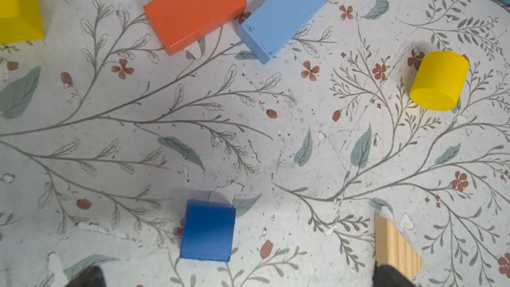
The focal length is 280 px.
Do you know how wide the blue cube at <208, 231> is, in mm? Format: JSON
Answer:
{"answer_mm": 29}
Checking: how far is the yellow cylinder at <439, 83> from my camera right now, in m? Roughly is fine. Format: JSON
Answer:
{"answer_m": 0.20}
